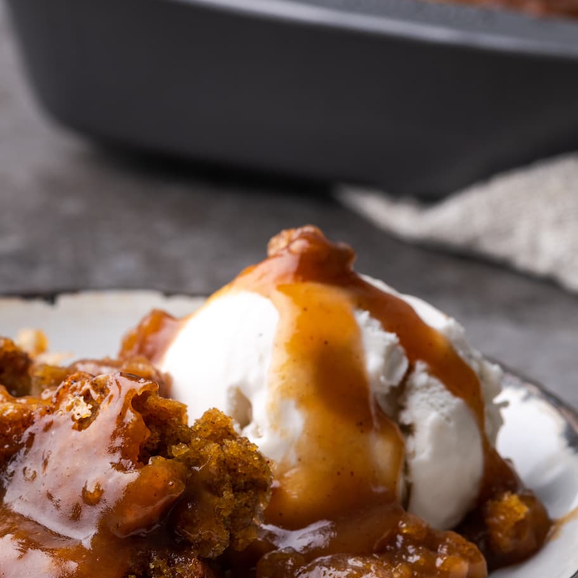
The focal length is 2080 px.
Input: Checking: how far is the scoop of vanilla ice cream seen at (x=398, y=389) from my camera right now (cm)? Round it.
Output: approximately 39 cm
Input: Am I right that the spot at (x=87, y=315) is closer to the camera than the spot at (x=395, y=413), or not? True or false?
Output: false
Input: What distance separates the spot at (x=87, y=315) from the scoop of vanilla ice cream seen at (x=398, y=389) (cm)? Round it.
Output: approximately 10 cm
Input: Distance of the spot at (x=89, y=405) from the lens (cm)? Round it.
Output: approximately 35 cm
